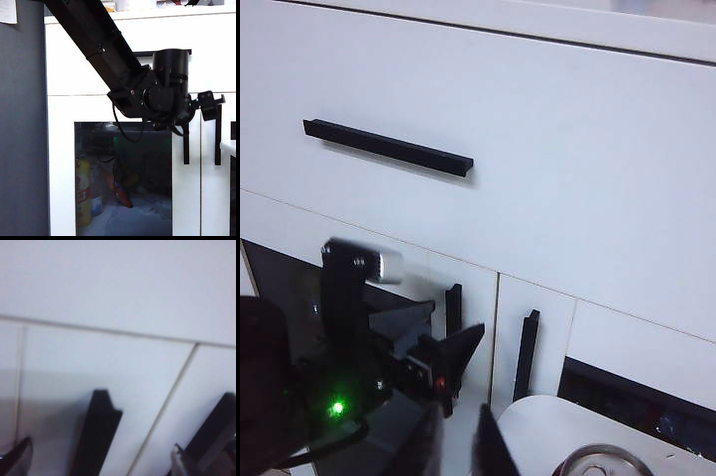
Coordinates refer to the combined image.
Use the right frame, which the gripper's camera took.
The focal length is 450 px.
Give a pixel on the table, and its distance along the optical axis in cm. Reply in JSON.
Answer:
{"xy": [574, 425], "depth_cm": 40.4}

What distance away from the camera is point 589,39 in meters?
0.269

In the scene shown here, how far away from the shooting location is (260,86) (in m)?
0.394

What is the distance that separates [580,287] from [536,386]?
139 mm

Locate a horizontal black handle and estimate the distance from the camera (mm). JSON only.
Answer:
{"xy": [389, 147], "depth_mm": 355}

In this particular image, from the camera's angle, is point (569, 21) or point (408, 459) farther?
point (569, 21)

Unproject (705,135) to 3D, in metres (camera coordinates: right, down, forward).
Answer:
(0.139, -0.063, 0.270)

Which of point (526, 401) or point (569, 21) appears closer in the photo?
point (569, 21)

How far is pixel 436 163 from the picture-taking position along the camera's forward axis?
1.120 ft

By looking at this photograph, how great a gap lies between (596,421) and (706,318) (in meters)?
0.144

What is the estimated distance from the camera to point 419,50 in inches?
12.45

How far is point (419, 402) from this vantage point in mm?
316

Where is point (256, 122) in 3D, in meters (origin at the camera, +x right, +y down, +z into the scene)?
(-0.200, -0.104, 0.419)

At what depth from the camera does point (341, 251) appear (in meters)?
0.315

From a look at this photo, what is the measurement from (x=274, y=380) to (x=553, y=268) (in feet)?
0.706

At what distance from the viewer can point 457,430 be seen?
544 millimetres

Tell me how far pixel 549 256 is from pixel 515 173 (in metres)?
0.075

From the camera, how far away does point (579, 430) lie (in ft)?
1.313

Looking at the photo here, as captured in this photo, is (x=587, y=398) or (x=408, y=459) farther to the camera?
(x=587, y=398)
